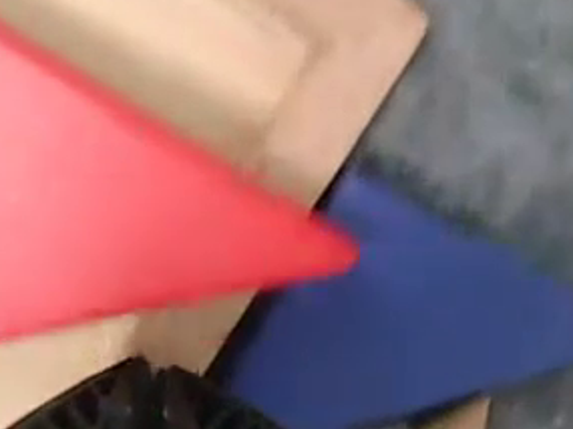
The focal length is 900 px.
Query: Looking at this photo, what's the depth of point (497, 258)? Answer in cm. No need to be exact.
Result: It's 13 centimeters away.
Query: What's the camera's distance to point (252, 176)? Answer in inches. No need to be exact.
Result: Estimated at 5 inches.
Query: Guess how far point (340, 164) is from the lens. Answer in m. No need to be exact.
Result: 0.13 meters from the camera.
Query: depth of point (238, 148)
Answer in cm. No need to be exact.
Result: That's 12 centimeters.
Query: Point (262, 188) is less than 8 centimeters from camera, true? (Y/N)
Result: N.
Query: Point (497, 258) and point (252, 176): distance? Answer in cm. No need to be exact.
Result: Straight line: 4 centimeters.
